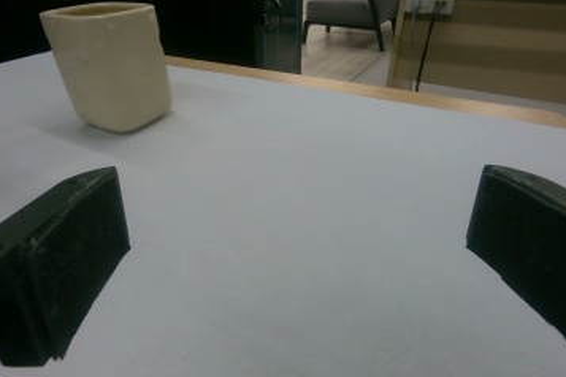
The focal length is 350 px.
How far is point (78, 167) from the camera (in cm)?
29.9
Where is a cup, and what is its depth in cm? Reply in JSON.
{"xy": [100, 34], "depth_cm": 28.7}
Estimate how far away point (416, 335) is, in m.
0.163
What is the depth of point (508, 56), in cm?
126.7
